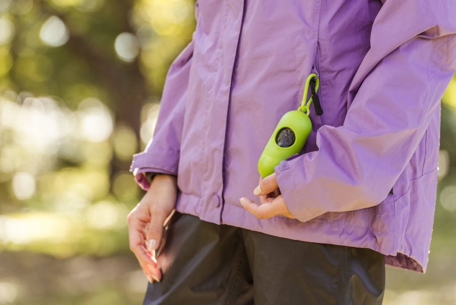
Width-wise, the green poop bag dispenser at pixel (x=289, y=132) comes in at 0.04 m.
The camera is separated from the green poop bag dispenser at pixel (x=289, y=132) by 0.95 m.
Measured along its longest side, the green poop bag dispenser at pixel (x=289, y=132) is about 0.14 m.
